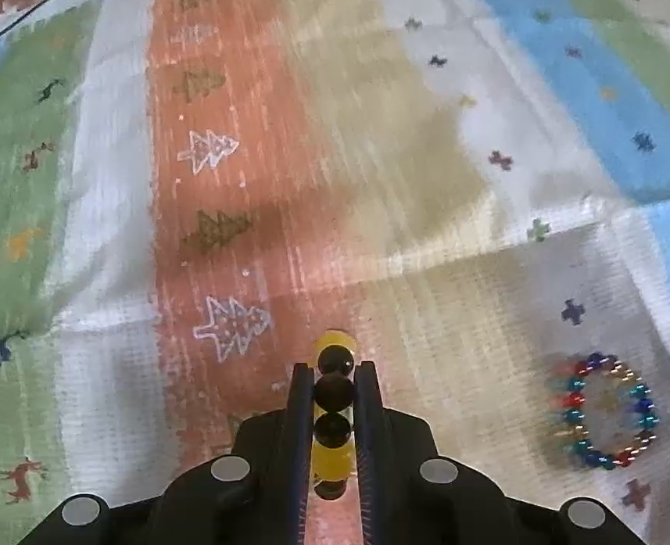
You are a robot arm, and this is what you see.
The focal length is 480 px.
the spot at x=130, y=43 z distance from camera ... 37.4 cm
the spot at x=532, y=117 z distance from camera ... 32.7 cm
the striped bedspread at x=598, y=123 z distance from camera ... 32.8 cm
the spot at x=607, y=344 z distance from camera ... 24.7 cm
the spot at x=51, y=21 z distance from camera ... 41.0 cm
